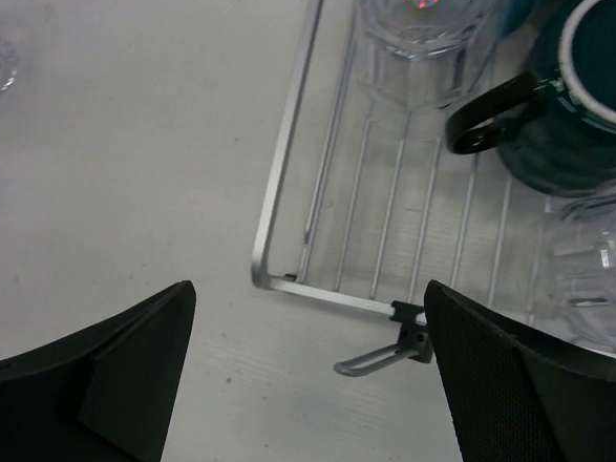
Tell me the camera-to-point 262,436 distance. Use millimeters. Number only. 311
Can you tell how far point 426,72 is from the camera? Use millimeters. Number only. 205
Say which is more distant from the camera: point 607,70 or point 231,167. point 231,167
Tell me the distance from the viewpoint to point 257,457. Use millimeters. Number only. 309
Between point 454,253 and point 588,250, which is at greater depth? point 454,253
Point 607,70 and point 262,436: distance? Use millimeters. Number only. 309
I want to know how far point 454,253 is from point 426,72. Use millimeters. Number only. 141
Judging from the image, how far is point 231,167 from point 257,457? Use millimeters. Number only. 231
